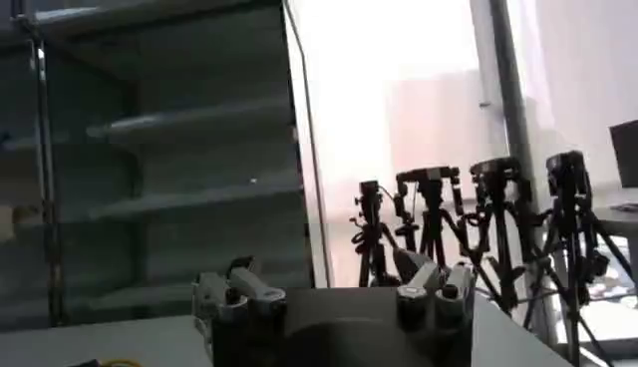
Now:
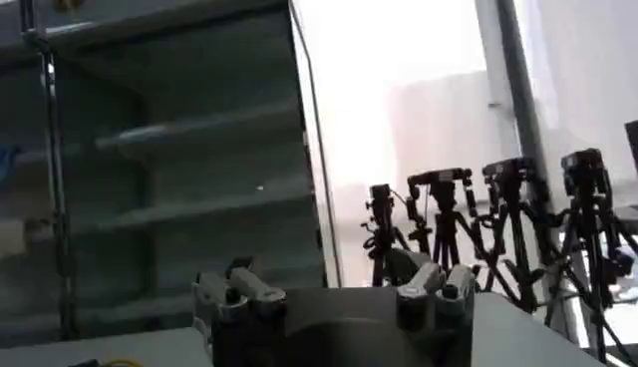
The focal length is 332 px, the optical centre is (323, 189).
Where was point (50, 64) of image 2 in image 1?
[40, 50]
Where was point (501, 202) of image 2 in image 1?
[487, 201]
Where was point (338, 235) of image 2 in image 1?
[327, 229]
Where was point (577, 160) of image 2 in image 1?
[560, 161]
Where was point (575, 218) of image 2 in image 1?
[557, 218]
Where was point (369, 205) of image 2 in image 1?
[358, 201]
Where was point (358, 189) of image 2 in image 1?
[349, 183]
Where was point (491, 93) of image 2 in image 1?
[483, 93]
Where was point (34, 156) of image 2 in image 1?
[23, 142]
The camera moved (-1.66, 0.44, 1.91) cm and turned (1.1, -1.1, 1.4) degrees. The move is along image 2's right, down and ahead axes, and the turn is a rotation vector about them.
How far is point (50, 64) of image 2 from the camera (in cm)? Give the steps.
Same point in image 1: (40, 50)
Lens distortion: small
With the camera's turn undone = (40, 50) rotated by (-1.1, 1.1, -1.4) degrees = (50, 66)
Parallax in y = 66 − 64 = 2 px, too small to triangulate
Depth ≈ 129.5 cm
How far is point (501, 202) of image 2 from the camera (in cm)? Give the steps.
Same point in image 1: (487, 201)
Lens distortion: small
With the camera's turn undone = (487, 201) rotated by (-1.1, 1.1, -1.4) degrees = (495, 203)
Parallax in x = 495 − 501 = -6 px, too small to triangulate
Depth ≈ 139.1 cm
